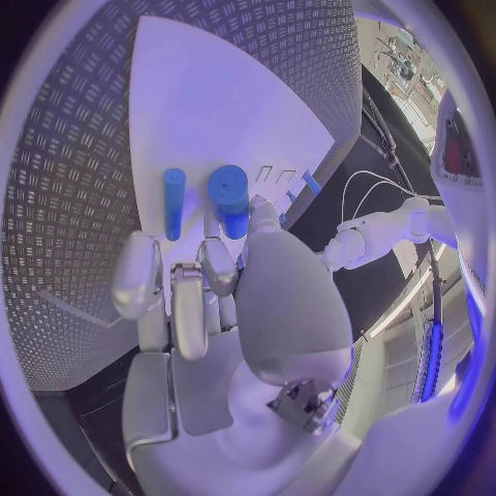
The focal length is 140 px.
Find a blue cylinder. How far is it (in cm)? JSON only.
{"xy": [175, 180], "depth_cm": 7.6}
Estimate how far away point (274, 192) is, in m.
0.186
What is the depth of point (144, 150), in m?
0.061
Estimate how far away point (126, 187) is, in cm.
7.0
